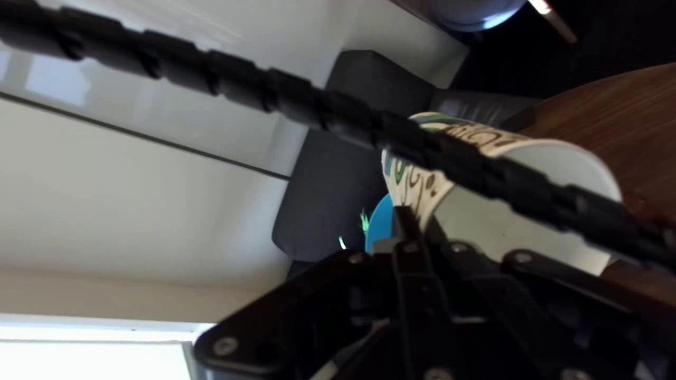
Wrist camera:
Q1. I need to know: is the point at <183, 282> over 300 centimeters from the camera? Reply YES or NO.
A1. NO

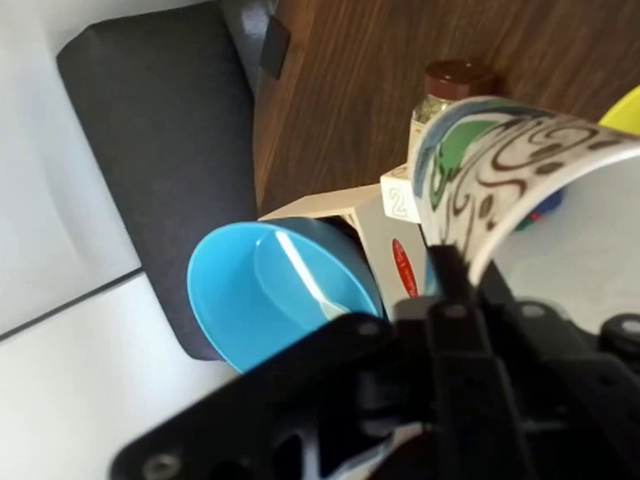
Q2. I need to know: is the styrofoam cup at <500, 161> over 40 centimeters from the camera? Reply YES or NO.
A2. NO

